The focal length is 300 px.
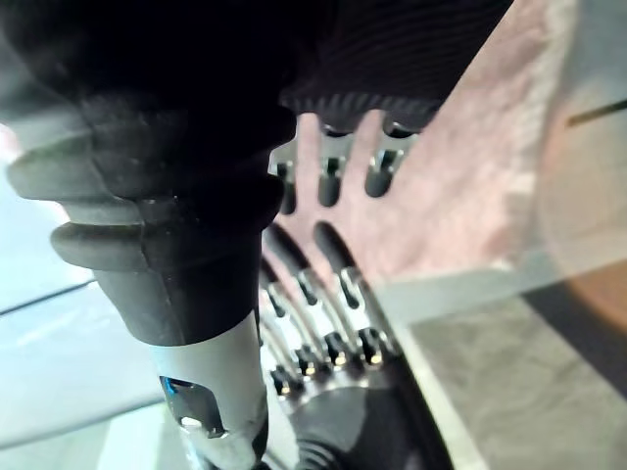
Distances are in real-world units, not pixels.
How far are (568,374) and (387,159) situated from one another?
0.346m

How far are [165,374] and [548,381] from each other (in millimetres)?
397

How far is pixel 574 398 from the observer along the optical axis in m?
0.296

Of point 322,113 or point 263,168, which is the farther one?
point 322,113

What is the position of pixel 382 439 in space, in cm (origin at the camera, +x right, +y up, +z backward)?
(3.6, -9.1, -14.0)

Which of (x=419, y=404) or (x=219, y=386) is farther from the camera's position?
(x=419, y=404)

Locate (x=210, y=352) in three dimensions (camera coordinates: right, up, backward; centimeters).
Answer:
(-2.2, -2.4, -6.7)

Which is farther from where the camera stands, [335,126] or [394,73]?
[335,126]

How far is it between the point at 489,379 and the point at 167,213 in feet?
1.309

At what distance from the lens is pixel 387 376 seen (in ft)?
0.475

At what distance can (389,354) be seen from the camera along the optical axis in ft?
0.478

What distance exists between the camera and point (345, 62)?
6.4 centimetres

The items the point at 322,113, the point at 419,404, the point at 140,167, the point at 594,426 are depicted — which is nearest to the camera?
the point at 140,167

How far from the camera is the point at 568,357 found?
32.3 cm

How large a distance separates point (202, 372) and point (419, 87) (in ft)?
0.287

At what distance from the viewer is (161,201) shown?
0.159 feet

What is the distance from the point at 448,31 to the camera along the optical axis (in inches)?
2.33

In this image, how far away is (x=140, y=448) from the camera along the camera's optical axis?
45.6cm

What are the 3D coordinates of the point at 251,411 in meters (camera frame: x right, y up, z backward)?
(-0.015, -0.047, -0.084)

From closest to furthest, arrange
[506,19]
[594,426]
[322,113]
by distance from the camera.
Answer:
[322,113] < [506,19] < [594,426]

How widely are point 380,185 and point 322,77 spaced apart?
100mm

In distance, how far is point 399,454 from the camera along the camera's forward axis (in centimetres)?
13.8
